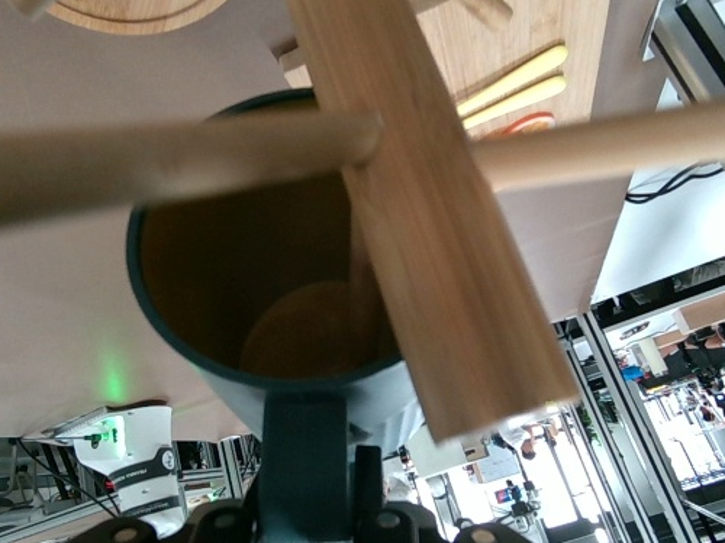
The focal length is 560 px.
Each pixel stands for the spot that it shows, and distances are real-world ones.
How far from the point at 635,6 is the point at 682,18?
0.04 metres

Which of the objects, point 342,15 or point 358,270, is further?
point 358,270

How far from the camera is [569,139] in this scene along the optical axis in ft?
0.30

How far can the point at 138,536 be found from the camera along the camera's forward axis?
0.352 feet

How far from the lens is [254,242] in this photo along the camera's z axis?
173 mm

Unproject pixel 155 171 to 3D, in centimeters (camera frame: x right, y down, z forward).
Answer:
(-2.6, -1.2, 7.0)

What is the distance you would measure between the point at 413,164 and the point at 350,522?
0.231ft

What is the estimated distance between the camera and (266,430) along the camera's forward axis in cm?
11.5

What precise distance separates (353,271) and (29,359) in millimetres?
759

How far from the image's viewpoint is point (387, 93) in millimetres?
101

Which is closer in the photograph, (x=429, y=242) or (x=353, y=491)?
(x=429, y=242)

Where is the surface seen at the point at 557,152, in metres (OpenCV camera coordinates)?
(0.032, -0.019, 0.092)

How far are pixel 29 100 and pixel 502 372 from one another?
0.39 m

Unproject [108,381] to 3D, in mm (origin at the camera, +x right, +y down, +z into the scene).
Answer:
(-427, 185, 930)

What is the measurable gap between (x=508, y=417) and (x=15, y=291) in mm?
624

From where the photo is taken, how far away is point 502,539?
0.353 ft

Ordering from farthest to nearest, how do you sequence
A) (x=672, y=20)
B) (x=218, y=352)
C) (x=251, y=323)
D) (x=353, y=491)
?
(x=672, y=20) > (x=251, y=323) > (x=218, y=352) > (x=353, y=491)

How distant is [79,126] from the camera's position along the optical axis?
39.8cm

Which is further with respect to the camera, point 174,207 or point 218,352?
point 218,352

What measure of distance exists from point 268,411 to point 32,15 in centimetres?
14.2

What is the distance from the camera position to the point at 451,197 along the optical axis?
0.09 metres

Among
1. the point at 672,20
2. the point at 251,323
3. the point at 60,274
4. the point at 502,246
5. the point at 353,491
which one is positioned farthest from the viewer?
the point at 60,274

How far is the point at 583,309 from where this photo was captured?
1.57 metres
